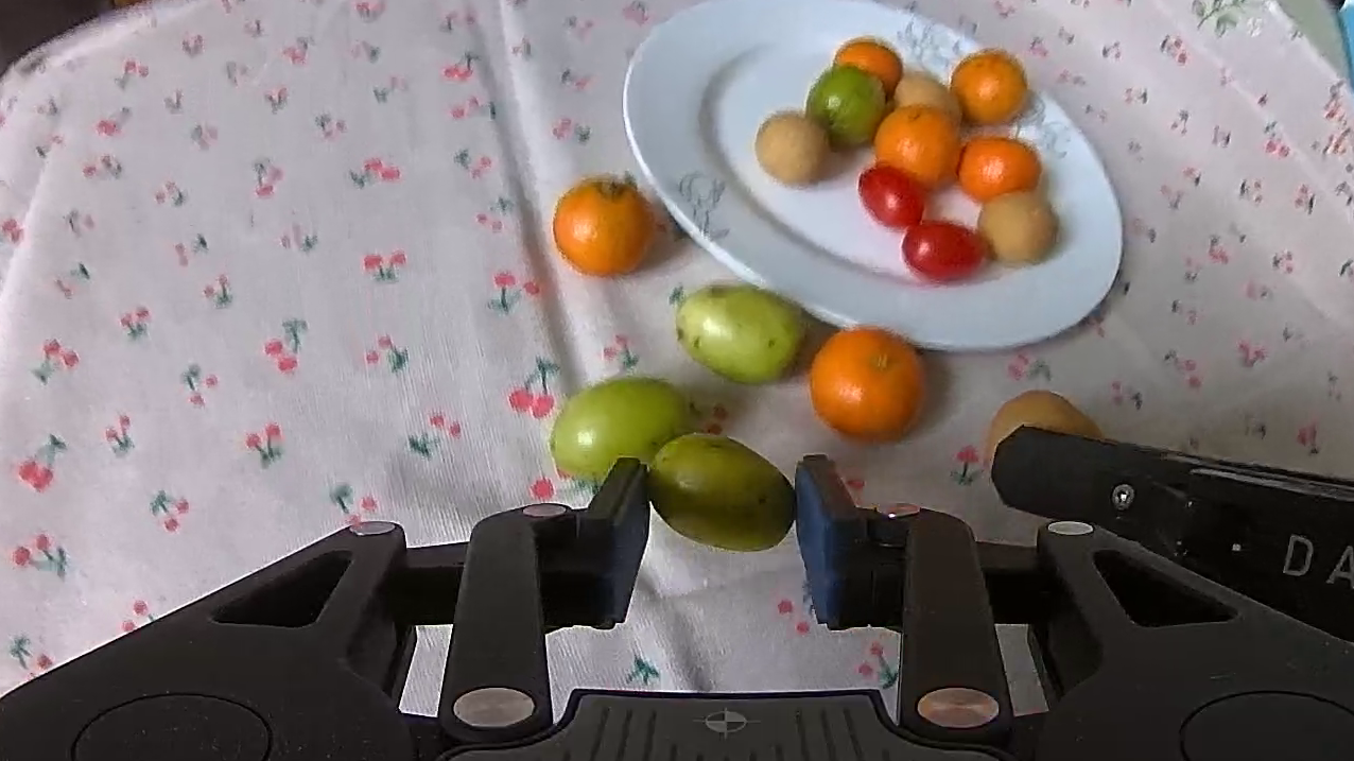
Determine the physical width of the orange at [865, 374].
3.2 cm
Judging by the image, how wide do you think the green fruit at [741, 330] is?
3.6 cm
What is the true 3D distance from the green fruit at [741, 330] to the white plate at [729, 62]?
14.9 cm
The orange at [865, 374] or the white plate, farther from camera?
The white plate
